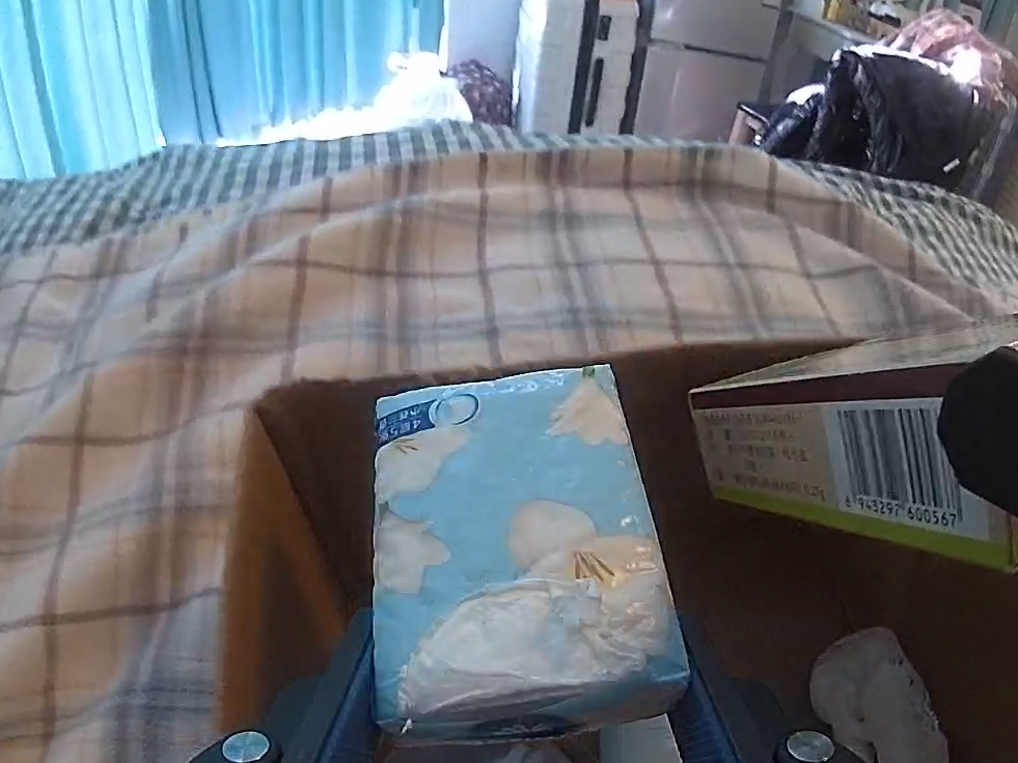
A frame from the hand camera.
Input: After spinning the image a half circle, would the open cardboard box at [259, 543] lie left or right of centre?
Output: right
Input: Suppose a fan blew on the open cardboard box at [259, 543] from the side that faces away from the centre of the picture. Which way would it get pushed, left or right?
Output: right
